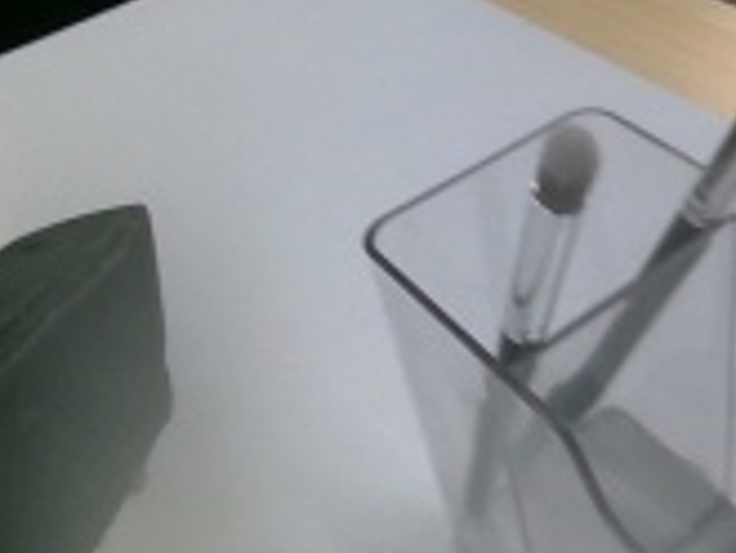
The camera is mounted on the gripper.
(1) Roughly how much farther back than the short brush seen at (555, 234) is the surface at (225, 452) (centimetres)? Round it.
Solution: 16
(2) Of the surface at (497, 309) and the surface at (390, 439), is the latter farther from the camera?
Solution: Yes.
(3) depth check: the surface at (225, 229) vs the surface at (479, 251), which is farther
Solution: surface at (225, 229)
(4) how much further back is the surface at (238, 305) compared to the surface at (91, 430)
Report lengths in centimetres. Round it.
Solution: 25
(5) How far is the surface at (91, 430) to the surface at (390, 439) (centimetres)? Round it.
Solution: 20
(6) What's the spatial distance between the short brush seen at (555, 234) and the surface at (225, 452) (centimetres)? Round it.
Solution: 18
